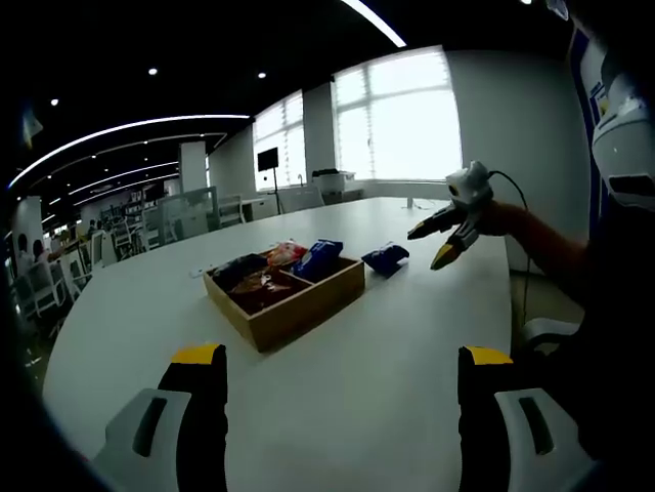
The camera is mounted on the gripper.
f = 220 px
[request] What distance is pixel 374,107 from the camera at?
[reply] approx. 2302 mm
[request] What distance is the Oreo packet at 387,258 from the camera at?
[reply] approx. 383 mm
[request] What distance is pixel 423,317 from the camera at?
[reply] approx. 257 mm
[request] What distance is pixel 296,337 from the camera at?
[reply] approx. 239 mm
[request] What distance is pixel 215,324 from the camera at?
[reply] approx. 259 mm
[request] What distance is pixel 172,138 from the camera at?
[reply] approx. 3484 mm
